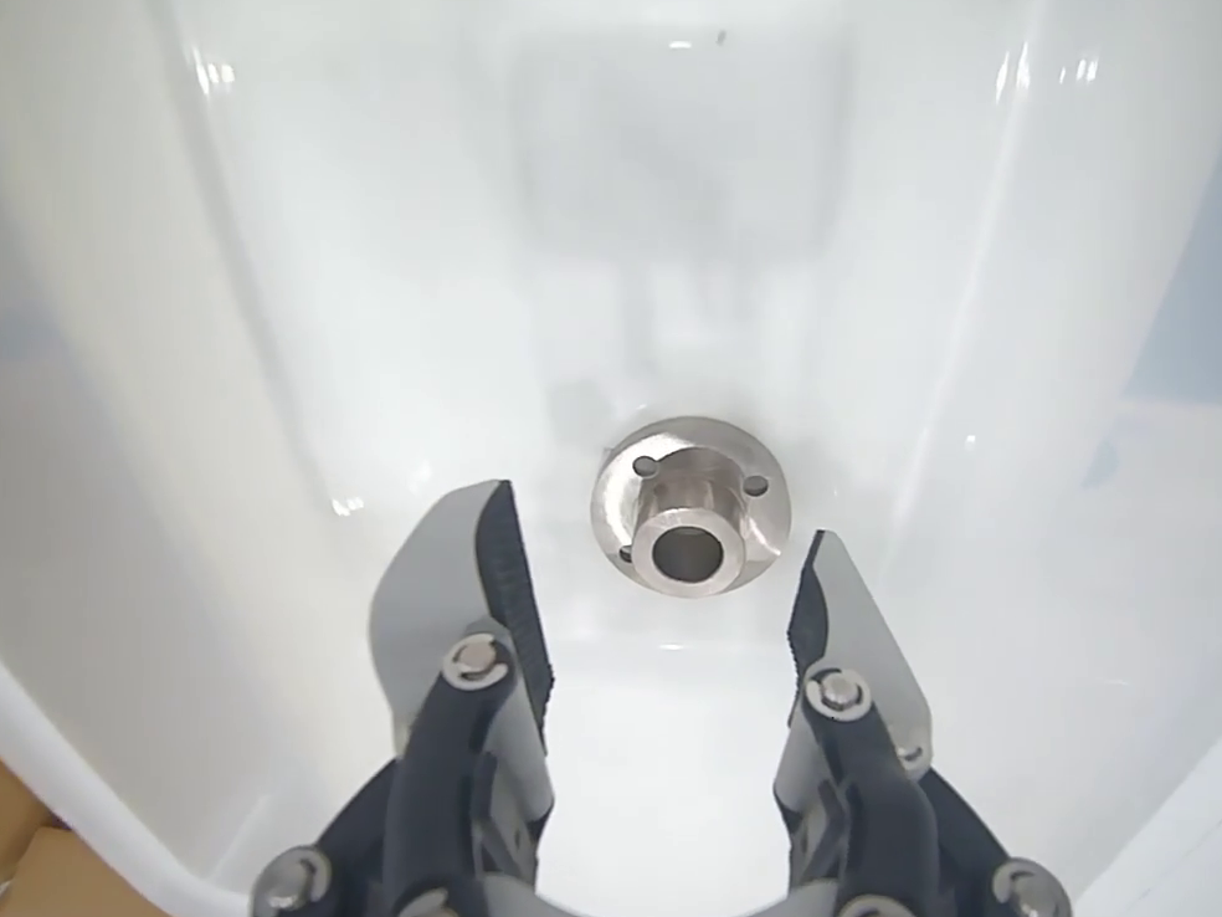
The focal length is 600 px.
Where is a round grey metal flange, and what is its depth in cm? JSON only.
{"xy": [692, 512], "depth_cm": 14.6}
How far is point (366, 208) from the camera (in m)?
0.132
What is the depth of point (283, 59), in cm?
11.5
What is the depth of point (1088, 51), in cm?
10.6
